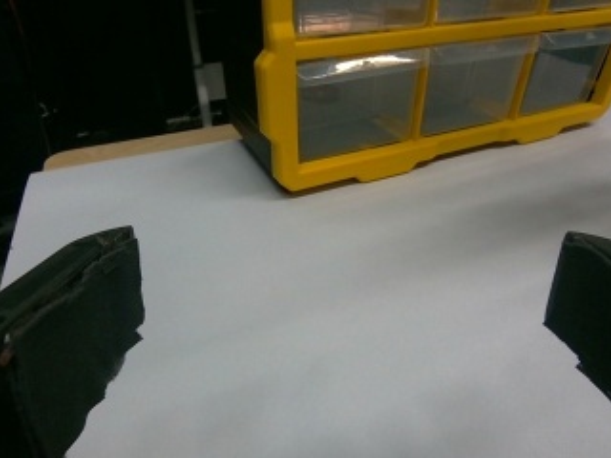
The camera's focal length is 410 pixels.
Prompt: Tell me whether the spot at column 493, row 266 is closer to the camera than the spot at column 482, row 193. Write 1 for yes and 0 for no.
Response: 1

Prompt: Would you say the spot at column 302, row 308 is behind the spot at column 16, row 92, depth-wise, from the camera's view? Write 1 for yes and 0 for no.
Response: 0

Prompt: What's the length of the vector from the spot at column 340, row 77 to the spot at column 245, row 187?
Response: Just about 4.9 in.

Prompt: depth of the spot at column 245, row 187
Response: It's roughly 14.3 in from the lens.

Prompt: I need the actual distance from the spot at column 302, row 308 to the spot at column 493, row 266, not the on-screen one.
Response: Approximately 5.2 in.

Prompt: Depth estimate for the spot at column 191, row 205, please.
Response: Somewhere near 13.5 in.

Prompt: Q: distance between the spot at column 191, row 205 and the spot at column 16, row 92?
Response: ~47.1 in

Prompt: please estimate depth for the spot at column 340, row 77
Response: Somewhere near 11.9 in.

